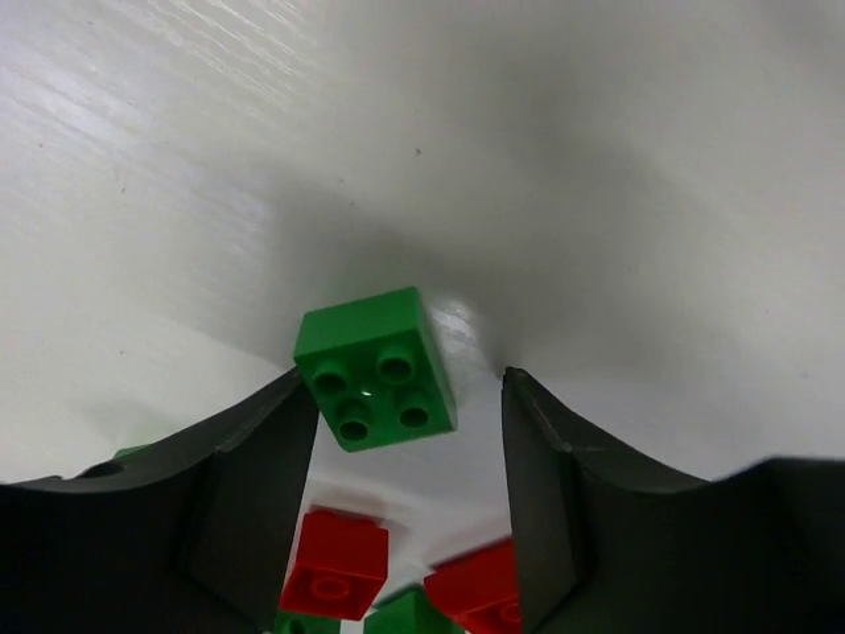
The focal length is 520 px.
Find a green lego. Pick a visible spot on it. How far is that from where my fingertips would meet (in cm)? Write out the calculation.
Where the fingertips would meet: pixel (401, 380), depth ~ 14.9 cm
Green lego: pixel (365, 355), depth ~ 12.1 cm
Forward = object depth - fingertip depth = 12.1 - 14.9 = -2.8 cm
Right of the fingertips ~ -0.7 cm
Down from the fingertips ~ -0.9 cm
Total distance = sqrt(forward**2 + right**2 + down**2) = sqrt((-2.8)**2 + (-0.7)**2 + (-0.9)**2) = 3.0 cm
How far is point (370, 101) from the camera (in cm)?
10.9
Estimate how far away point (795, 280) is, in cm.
13.7
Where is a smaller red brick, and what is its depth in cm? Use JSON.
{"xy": [338, 575], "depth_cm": 17.7}
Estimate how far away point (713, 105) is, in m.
0.111
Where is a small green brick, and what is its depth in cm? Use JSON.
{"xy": [405, 614], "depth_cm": 21.0}
